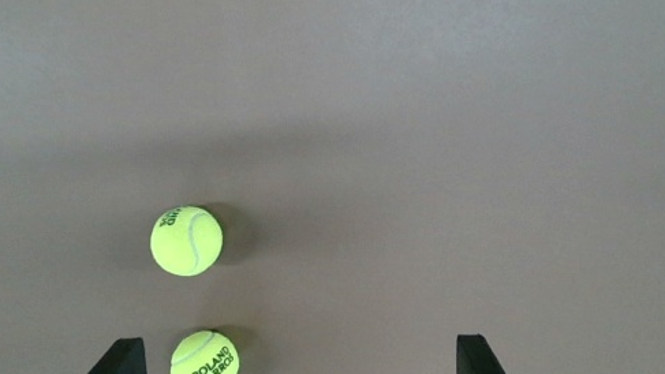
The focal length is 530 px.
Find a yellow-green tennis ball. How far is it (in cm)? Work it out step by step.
Location: (186, 234)
Edges: (150, 240), (221, 240)
Size in pixels = 221 - 150 = 71 px
Physical size ~ 6.5 cm
Depth = focal length * physical size / size in pixels = 530 * 6.5 / 71 = 48.5 cm
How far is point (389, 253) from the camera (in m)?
0.545
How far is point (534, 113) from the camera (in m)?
0.516
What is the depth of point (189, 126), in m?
0.533
